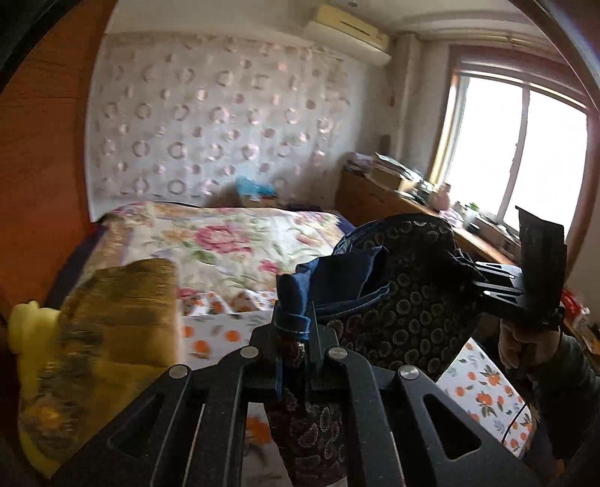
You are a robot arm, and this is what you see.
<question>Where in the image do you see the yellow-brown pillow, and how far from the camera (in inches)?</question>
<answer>column 108, row 326, 7.6 in</answer>
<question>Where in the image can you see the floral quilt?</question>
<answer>column 225, row 239</answer>
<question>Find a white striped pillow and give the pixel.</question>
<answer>There isn't a white striped pillow in this view.</answer>
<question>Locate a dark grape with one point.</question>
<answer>I can't spot any dark grape.</answer>
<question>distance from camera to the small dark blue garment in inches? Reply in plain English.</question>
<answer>Maybe 5.8 in.</answer>
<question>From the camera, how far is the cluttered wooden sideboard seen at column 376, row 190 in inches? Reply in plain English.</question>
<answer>71.9 in or so.</answer>
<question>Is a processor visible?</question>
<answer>no</answer>
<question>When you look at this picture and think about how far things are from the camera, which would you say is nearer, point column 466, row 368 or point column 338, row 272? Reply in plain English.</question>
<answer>Point column 338, row 272 is nearer.</answer>
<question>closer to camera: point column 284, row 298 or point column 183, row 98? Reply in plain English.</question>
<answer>Point column 284, row 298 is closest.</answer>
